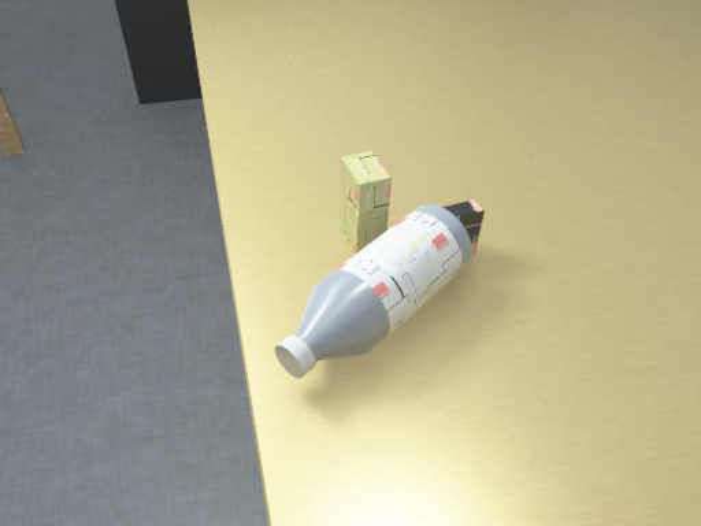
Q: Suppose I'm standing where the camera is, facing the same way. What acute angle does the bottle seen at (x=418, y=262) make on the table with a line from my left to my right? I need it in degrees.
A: About 48°
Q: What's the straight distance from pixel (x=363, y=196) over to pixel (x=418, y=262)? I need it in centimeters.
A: About 8.2 centimetres
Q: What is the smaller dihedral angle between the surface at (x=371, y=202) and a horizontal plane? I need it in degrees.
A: About 90°
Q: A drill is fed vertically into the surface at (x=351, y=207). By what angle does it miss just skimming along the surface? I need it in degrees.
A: About 0°
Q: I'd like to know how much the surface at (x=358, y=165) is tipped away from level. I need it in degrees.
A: About 1°
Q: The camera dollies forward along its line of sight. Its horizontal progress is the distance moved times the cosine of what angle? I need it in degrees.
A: About 45°
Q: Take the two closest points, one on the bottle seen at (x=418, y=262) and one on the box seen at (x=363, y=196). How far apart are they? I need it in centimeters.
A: About 1.4 centimetres
